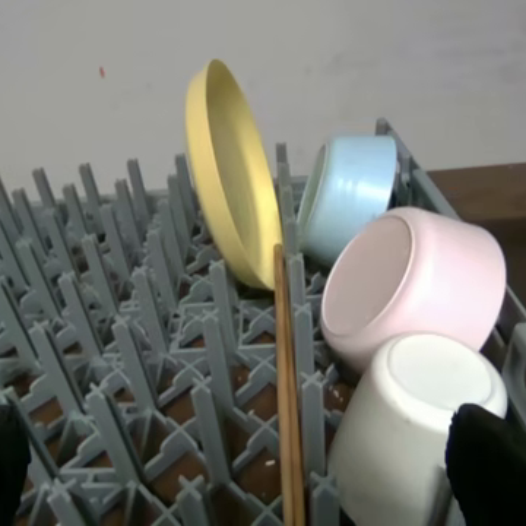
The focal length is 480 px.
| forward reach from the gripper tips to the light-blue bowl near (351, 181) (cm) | 26.1 |
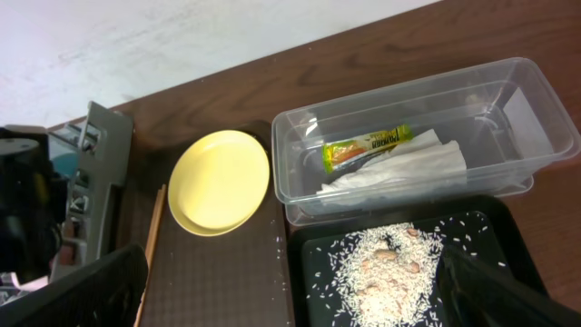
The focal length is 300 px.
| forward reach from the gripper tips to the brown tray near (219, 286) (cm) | 24.6 |
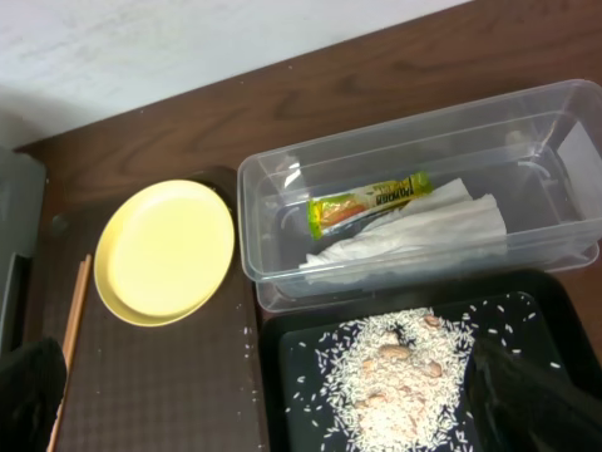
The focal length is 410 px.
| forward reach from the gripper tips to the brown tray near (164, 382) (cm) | 25.7 |
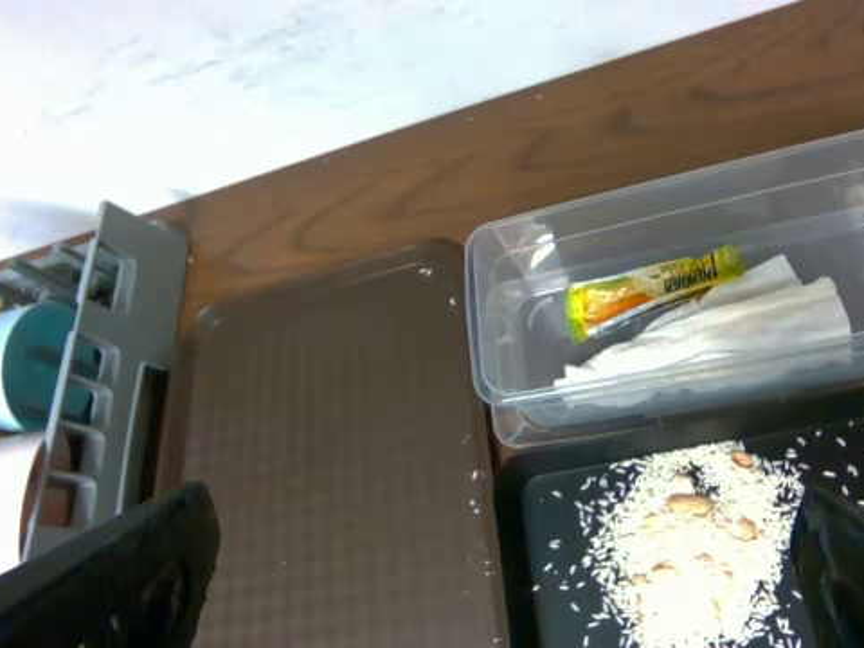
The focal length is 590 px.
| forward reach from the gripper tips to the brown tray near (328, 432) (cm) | 33.2 |
